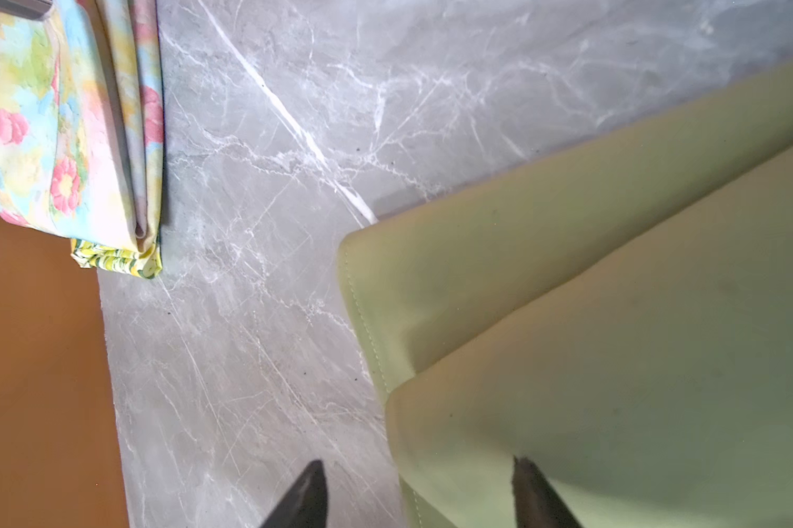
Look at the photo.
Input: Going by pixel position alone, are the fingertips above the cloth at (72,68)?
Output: No.
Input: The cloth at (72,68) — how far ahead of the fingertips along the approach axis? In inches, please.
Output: Roughly 9.0 inches.
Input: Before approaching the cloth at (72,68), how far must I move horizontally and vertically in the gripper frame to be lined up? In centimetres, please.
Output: To center the cloth at (72,68) on the tool axis, the gripper moves 25.7 centimetres to the left and 10.1 centimetres up.
